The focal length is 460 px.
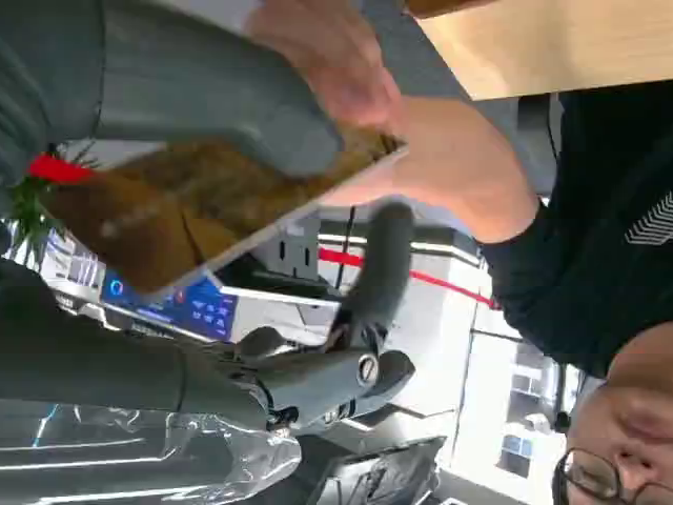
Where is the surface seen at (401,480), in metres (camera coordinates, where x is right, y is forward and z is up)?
(0.423, 2.997, -1.504)

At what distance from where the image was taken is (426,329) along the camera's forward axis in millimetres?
5341

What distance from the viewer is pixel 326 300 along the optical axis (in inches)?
50.33

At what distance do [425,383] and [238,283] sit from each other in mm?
4626

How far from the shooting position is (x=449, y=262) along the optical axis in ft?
18.213

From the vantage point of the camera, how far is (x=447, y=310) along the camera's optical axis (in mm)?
5288

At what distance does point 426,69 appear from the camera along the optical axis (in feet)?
6.669

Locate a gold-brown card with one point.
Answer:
[207,205]

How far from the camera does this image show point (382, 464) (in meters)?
2.739

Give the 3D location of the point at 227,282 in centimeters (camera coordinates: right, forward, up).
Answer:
(-24.3, 100.4, -6.7)

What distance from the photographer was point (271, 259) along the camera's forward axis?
1140 millimetres

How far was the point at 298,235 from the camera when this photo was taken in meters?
1.238
